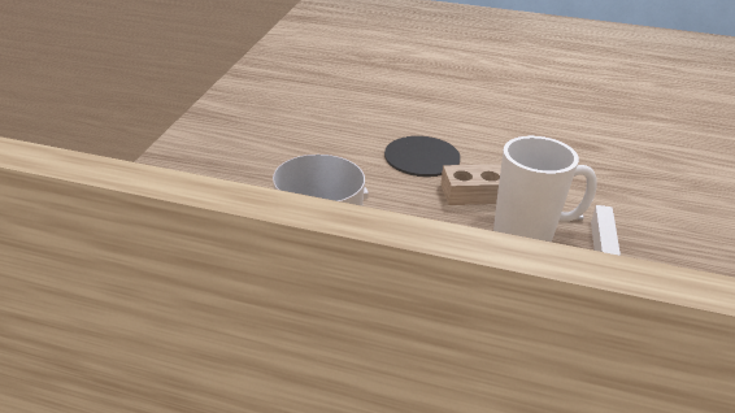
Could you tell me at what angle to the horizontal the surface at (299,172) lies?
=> Around 88 degrees.
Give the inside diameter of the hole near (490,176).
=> Around 2.2 cm.
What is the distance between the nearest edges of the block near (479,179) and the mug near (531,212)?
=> Around 2.4 cm.
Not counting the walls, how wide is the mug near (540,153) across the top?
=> Around 6.5 cm.
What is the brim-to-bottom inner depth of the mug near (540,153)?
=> Around 9.2 cm.
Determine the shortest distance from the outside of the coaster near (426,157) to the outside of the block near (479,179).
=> Around 1.8 cm.
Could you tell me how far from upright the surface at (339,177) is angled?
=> Around 2 degrees.
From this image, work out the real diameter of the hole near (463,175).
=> Around 2.2 cm.
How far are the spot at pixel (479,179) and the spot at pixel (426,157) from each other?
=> Around 10.1 cm.
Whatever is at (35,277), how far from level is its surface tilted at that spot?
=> Around 90 degrees.
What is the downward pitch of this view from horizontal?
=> Around 34 degrees.
